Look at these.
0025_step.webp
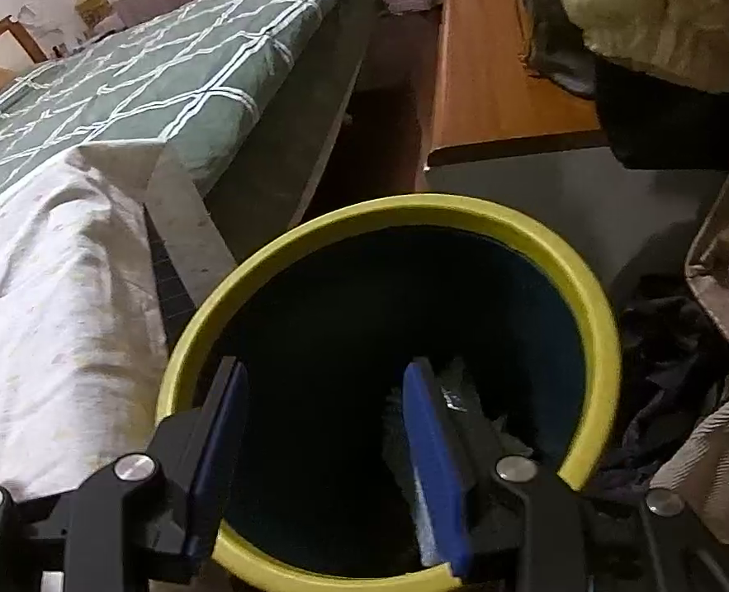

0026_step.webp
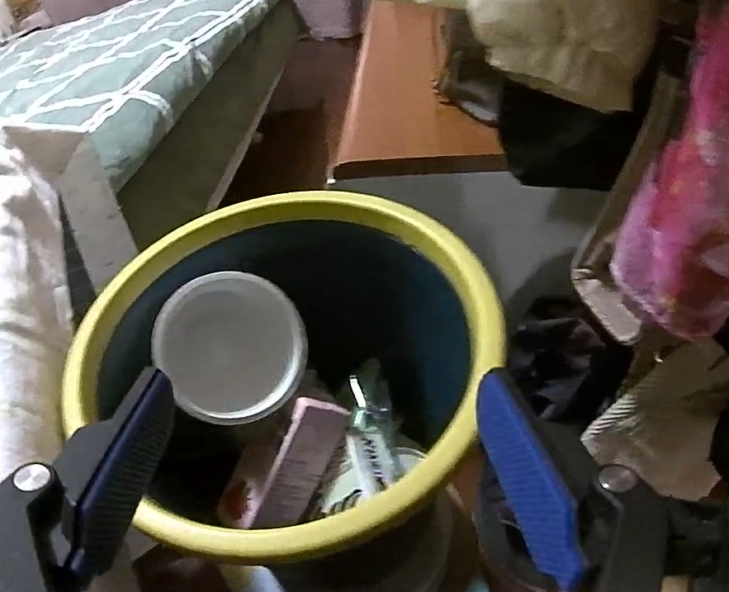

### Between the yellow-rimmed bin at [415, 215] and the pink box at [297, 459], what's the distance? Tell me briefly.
About 17.0 cm, straight-line.

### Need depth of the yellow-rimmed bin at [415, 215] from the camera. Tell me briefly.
Somewhere near 30.0 cm.

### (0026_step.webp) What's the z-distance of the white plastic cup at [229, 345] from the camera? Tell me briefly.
Its depth is about 30.5 cm.

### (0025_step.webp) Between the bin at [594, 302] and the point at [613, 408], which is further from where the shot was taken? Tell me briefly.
Farther: the bin at [594, 302]

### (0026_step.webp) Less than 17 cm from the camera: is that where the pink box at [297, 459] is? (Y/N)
N.

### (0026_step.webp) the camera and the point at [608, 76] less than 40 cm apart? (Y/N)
Y.

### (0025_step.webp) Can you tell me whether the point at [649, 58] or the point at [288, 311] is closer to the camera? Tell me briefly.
I'd say the point at [649, 58].

